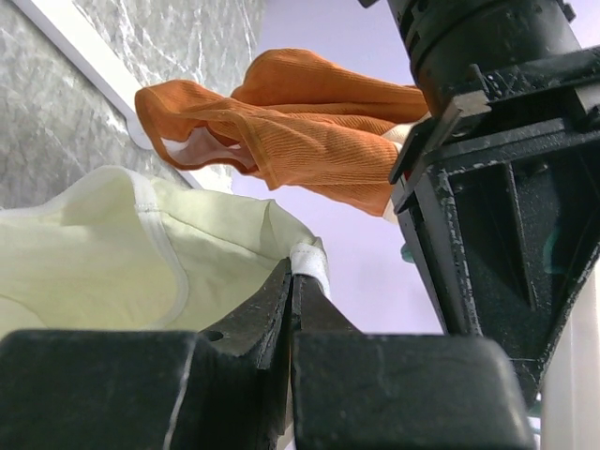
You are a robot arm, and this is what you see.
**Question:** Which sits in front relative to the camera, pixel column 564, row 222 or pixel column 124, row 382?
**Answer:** pixel column 124, row 382

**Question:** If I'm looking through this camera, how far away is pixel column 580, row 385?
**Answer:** 11.6 centimetres

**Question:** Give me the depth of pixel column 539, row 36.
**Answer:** 12.5 centimetres

